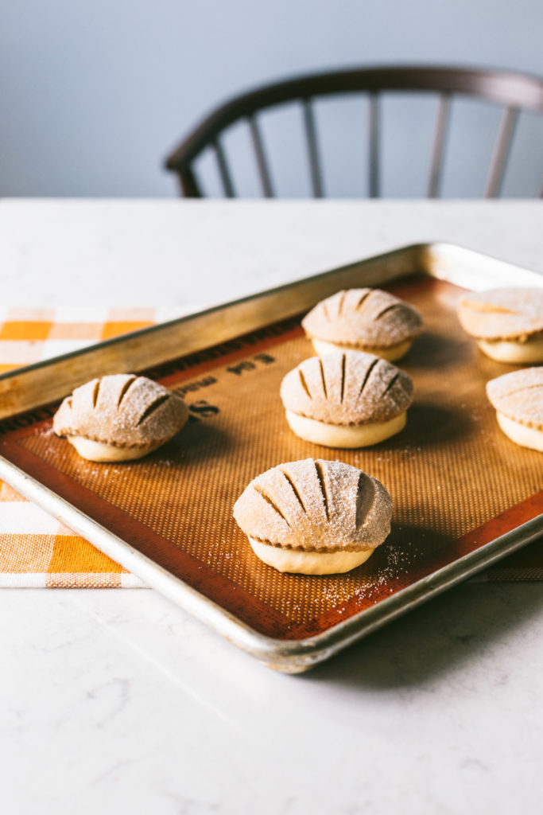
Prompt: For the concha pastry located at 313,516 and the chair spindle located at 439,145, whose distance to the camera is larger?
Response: the chair spindle

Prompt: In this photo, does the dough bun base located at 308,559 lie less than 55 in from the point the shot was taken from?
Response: yes

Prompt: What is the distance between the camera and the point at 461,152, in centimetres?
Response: 188.1 cm

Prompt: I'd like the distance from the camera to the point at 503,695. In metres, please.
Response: 0.663 m

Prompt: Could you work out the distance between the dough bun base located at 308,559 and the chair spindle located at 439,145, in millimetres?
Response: 834 mm

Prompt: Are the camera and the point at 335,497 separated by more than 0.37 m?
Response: yes

